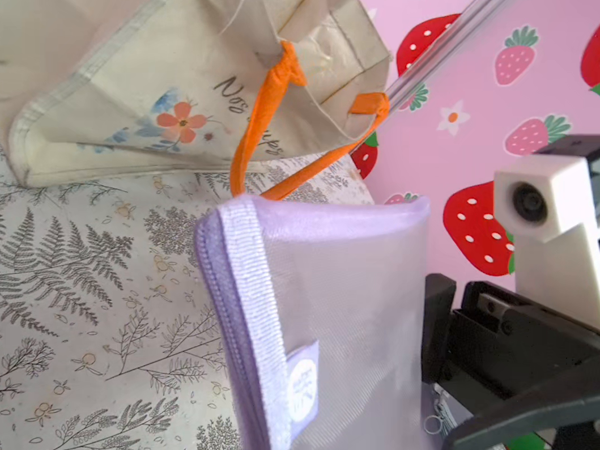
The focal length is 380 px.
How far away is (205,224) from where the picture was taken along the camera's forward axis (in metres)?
0.074

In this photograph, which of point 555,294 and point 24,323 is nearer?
point 555,294

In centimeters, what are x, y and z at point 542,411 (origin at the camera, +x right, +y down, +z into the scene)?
(9.5, 6.9, 14.8)

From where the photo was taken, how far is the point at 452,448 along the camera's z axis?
0.153 metres

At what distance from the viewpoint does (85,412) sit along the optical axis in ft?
0.781

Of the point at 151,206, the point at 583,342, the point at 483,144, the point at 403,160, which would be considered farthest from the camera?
the point at 403,160

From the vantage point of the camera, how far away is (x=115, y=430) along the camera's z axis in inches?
9.61

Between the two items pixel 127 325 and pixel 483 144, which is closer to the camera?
pixel 127 325

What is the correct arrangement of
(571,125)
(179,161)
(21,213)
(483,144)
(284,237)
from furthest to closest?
1. (483,144)
2. (571,125)
3. (179,161)
4. (21,213)
5. (284,237)

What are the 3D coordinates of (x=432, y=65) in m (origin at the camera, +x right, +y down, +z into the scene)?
(0.267, -0.300, 0.826)

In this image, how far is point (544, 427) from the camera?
148 millimetres

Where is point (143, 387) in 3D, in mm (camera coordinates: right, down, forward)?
(-119, 116, 273)

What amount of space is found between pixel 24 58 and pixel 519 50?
774 mm

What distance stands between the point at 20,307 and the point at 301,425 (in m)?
0.242

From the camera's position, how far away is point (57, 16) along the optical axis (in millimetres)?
317

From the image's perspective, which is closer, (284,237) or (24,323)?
(284,237)

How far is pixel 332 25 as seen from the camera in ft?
1.318

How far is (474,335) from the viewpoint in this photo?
0.700 feet

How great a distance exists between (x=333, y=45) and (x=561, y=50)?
510mm

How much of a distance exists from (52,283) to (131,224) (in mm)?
93

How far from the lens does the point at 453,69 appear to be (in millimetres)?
816

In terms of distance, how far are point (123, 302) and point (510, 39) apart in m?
0.793

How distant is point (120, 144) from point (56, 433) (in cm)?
22.0
